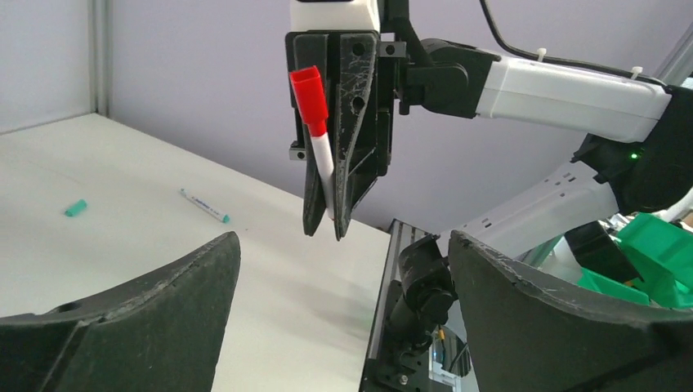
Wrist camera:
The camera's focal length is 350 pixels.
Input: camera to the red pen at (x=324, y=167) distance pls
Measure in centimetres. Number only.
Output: 19.8
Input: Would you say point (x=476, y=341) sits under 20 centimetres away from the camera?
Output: Yep
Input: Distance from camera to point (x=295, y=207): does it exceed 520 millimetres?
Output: Yep
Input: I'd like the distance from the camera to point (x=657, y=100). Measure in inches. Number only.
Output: 12.6
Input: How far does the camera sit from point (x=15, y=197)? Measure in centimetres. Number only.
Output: 49.3
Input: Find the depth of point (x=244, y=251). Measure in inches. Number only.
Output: 21.8
